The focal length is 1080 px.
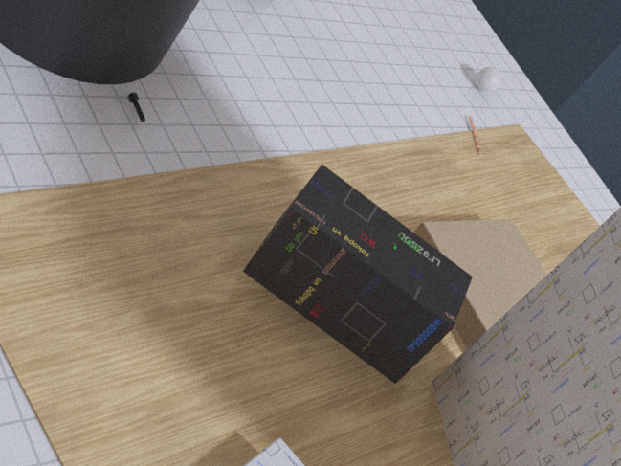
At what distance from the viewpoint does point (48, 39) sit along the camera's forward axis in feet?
2.429

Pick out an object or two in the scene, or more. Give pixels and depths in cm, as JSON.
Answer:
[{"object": "ball", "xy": [488, 78], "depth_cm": 105.9}, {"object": "box", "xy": [360, 276], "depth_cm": 69.7}]

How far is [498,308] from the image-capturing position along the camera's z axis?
81.1 centimetres

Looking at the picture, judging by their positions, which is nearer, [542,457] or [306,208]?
[542,457]

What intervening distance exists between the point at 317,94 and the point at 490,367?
12.49 inches

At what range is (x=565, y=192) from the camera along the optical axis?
40.49 inches

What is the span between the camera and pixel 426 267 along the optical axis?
0.720 m

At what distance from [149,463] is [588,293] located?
0.903ft

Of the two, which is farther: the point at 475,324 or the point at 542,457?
the point at 475,324

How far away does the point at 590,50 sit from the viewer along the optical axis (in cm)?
188.0

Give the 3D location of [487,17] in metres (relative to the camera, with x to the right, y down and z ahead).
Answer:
(0.336, -0.409, 2.045)

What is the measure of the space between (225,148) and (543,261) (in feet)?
1.007

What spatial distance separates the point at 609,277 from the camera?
0.631 metres

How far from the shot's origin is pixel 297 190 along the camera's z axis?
817 mm

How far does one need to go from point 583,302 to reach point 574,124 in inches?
56.68

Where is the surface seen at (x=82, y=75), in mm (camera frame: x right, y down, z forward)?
(-162, -112, 766)

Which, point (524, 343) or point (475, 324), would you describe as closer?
point (524, 343)

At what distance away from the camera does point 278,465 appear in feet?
2.008
